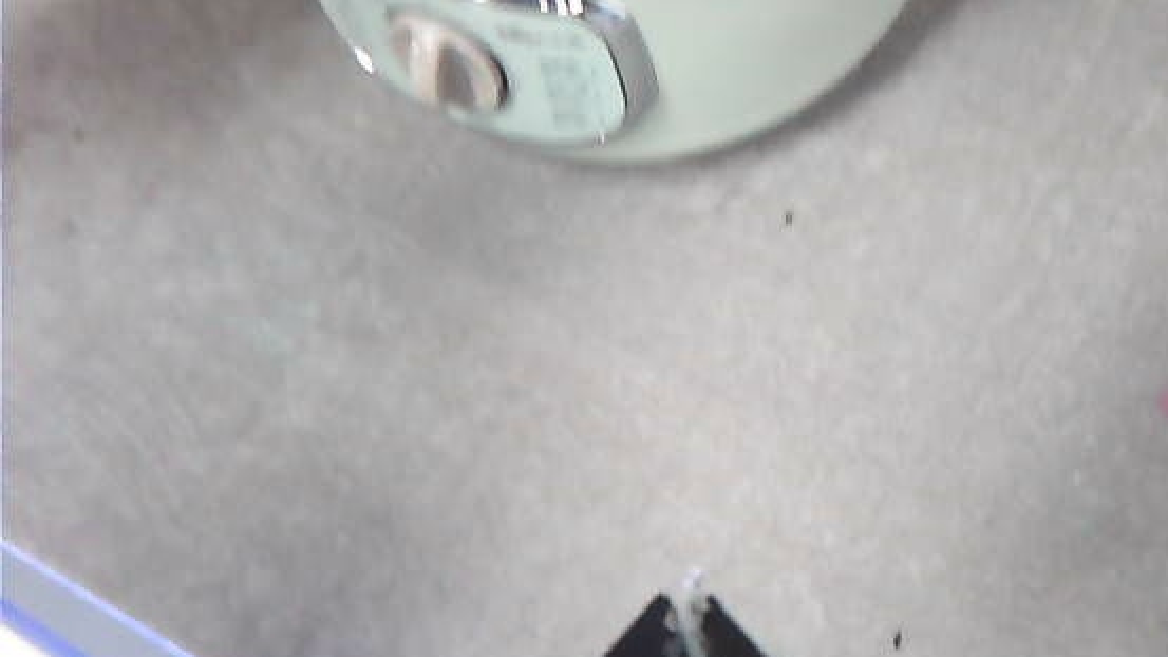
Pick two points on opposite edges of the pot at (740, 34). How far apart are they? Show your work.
Real size ~ 19.0 cm
Opposite edges: (349, 46), (875, 46)
Size in the image = 875 - 349 = 526 px
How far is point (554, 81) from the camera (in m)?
0.295
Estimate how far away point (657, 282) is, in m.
0.375
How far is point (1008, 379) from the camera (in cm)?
35.7
